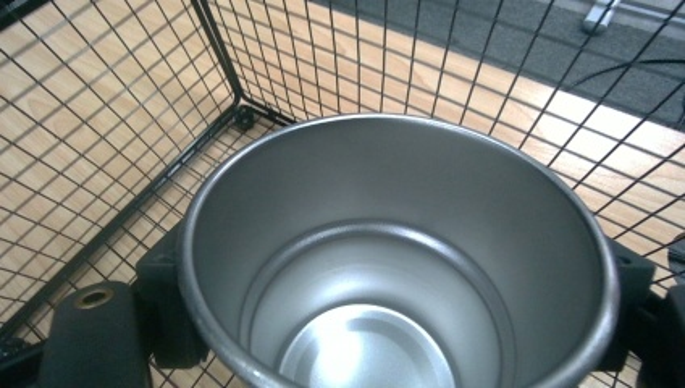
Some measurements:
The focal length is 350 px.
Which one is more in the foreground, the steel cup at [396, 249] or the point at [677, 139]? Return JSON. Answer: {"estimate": "steel cup at [396, 249]"}
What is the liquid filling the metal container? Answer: There is no liquid in the metal container; it looks empty.
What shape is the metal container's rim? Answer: Round, like a circle
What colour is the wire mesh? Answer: The wire mesh is black.
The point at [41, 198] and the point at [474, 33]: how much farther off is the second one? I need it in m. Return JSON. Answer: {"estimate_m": 0.838}
